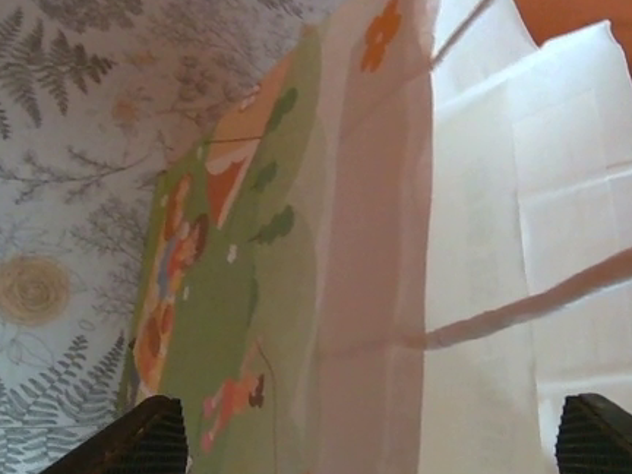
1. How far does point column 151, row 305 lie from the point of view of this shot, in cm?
32.9 centimetres.
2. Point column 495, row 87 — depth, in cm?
21.8 centimetres.
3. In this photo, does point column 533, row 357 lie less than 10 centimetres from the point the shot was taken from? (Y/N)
N.
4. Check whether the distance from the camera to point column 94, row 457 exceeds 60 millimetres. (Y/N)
Y.
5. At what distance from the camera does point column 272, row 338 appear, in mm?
192 millimetres.
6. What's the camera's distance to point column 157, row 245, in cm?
35.1 centimetres.
